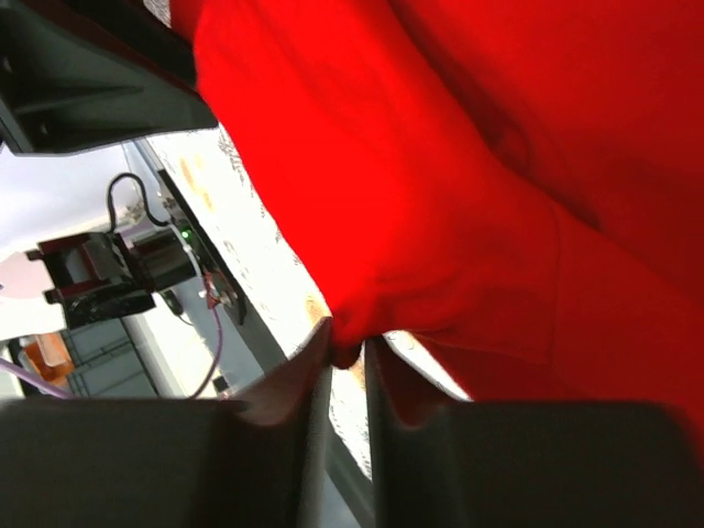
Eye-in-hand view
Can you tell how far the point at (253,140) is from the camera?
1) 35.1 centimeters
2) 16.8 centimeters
2) 16.8 centimeters
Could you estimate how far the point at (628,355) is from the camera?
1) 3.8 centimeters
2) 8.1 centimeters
2) 8.1 centimeters
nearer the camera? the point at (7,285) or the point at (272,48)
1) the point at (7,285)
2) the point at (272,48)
2) the point at (272,48)
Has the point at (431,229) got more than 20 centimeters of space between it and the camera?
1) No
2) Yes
1) No
